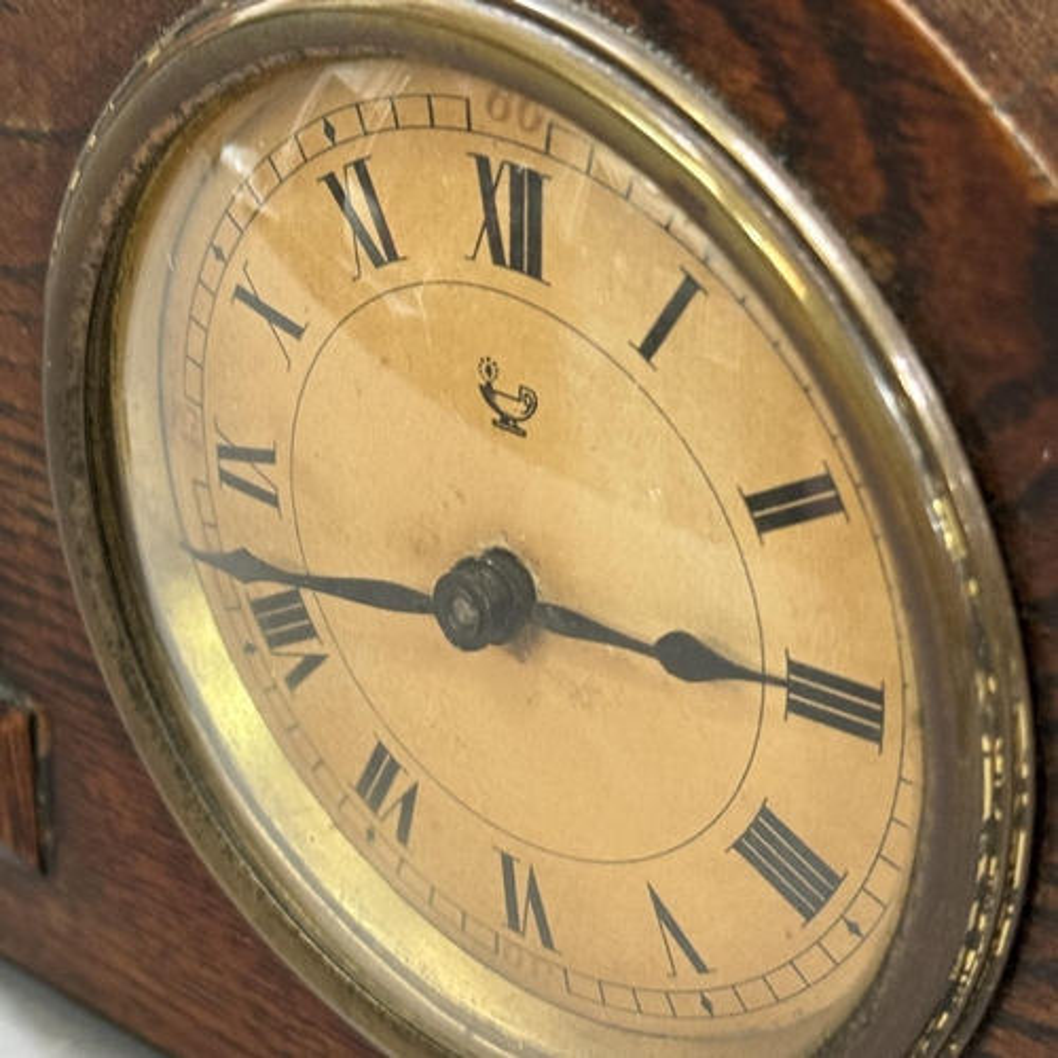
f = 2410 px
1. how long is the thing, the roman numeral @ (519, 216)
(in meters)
approximately 0.012 m
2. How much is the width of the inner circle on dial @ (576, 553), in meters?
approximately 0.068 m
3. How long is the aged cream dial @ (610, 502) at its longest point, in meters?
approximately 0.117 m
